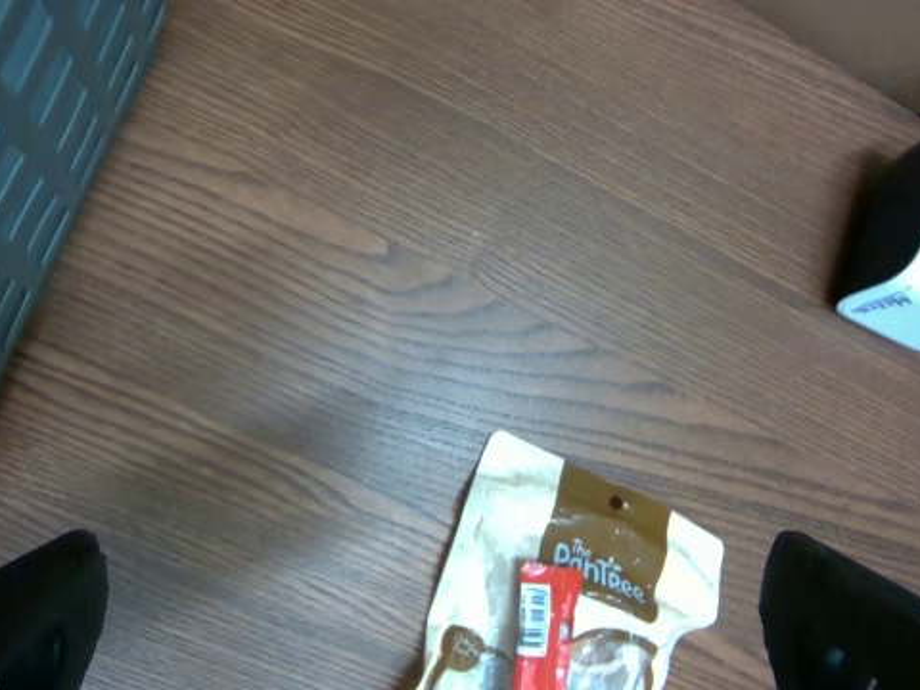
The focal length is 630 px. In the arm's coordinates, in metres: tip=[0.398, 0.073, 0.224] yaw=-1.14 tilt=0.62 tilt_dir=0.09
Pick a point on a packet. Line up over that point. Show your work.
Packet: pixel (547, 514)
Spot straight below the gripper: (317, 466)
Error right in the image ~ 0.117 m
Error up in the image ~ -0.025 m
Image right, in the arm's axes = (cos(yaw), sin(yaw)) = (cos(-1.14), sin(-1.14)) = (0.418, -0.909)
Image up, in the arm's axes = (-sin(yaw), cos(yaw)) = (0.909, 0.418)
Move = error right * image right + error up * image up = 0.117 * (0.418, -0.909) + (-0.025) * (0.909, 0.418) = (0.026, -0.117) m
Target = tip + move = (0.398, 0.073) + (0.026, -0.117) = (0.424, -0.044) m
Length of the move = sqrt(0.026**2 + (-0.117)**2) = 0.120 m
Lined up before moving (within 0.02 m)? 0.120 >= 0.02, so no
